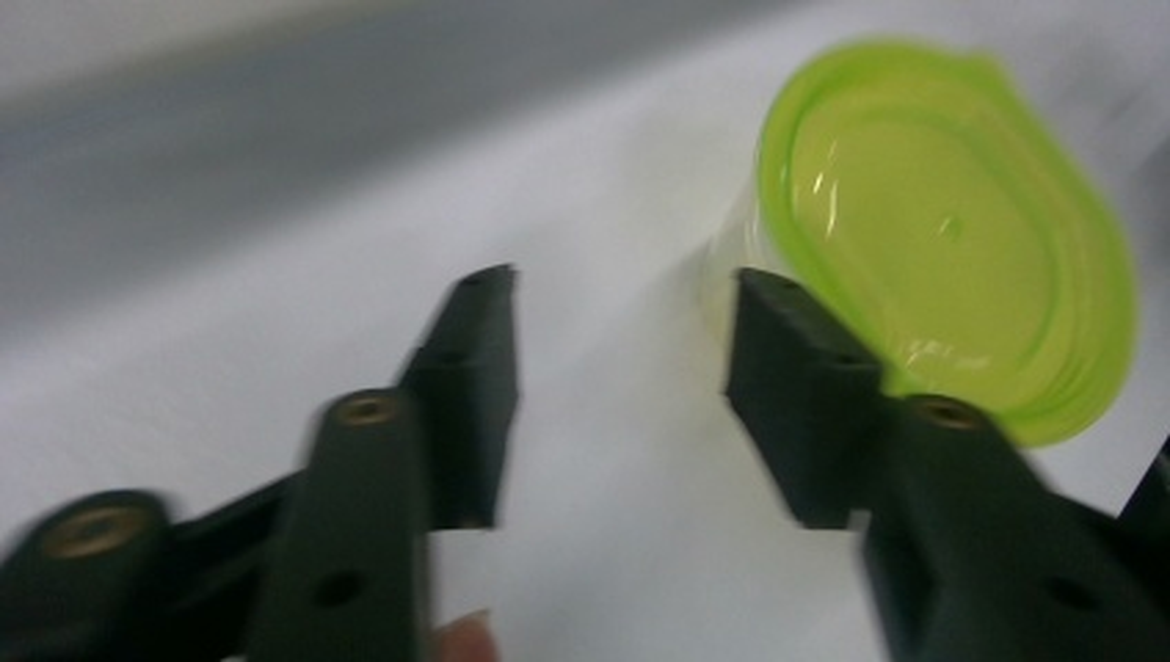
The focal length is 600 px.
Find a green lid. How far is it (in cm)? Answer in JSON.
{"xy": [939, 224], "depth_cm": 15.3}
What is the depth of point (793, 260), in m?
0.11
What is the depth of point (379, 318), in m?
0.15
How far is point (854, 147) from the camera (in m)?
0.15
